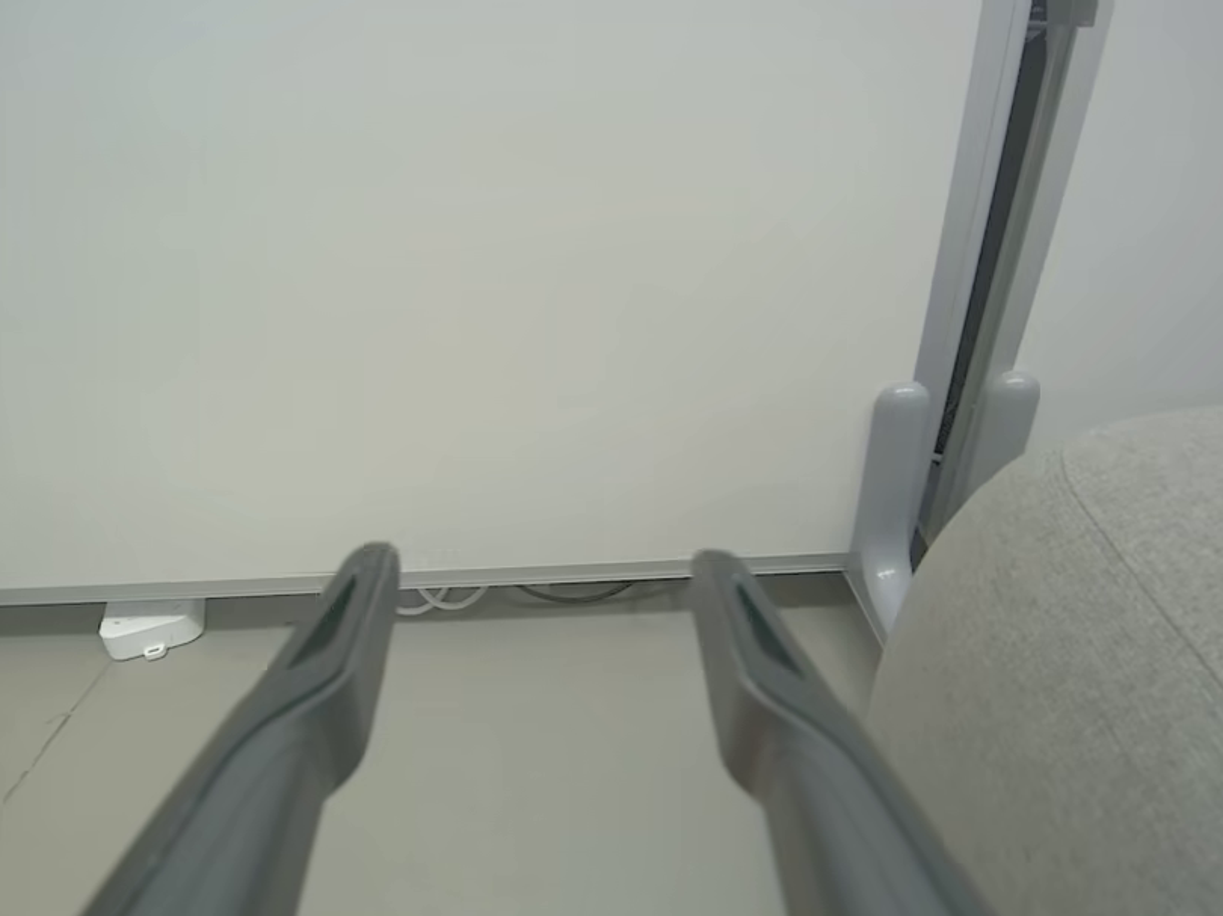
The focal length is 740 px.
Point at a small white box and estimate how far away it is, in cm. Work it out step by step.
Location: (144, 625)
Edges: (100, 632), (202, 628)
Apparent size = sqrt((202 - 100)**2 + (632 - 628)**2) = 102 px
Physical size ~ 9.7 cm
Distance = focal length * physical size / apparent size = 740 * 9.7 / 102 = 70.4 cm
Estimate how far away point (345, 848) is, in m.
0.55
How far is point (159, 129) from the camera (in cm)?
47.0
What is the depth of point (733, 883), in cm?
50.5
